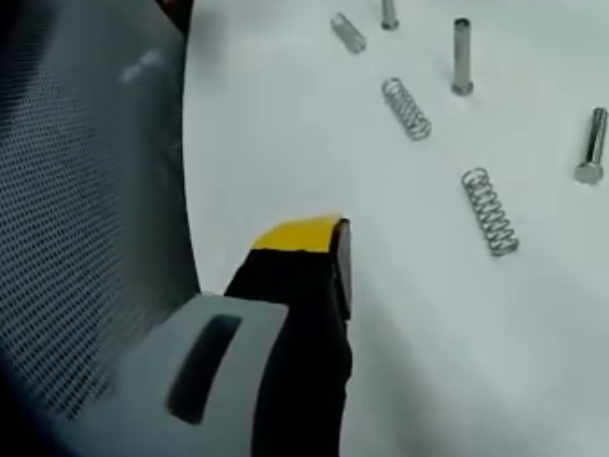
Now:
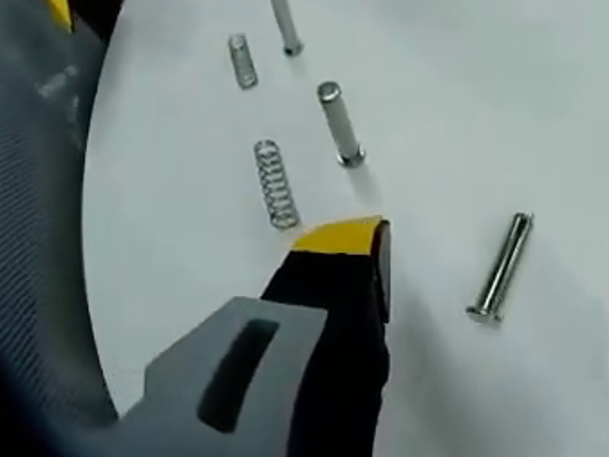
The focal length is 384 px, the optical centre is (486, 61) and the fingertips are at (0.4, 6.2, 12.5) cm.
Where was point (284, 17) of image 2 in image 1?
out of view
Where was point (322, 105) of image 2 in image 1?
[454, 34]
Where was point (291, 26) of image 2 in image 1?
[391, 5]
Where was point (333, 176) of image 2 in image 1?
[449, 101]
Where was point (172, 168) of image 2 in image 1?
[296, 112]
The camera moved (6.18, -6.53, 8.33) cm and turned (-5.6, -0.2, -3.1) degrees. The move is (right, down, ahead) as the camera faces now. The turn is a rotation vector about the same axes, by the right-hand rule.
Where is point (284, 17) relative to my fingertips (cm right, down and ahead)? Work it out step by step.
In image 1: out of view, so can't triangulate
Depth by eye: about 24.2 cm
Right of the camera: about -14.2 cm
Down from the camera: about -3.1 cm
From the fingertips = (right, down, depth) - fingertips = (-14.2, -3.1, 24.2) - (0.4, 6.2, 12.5) = (-14.6, -9.3, 11.7) cm
Between the fingers? no
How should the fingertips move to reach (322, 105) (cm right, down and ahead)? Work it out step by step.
In image 1: (454, 34)
Lens distortion: too large to triangulate
Depth by eye: about 17.0 cm
Right of the camera: about -7.8 cm
Down from the camera: about 2.1 cm
From the fingertips = (right, down, depth) - fingertips = (-7.8, 2.1, 17.0) - (0.4, 6.2, 12.5) = (-8.2, -4.1, 4.5) cm
Between the fingers? no
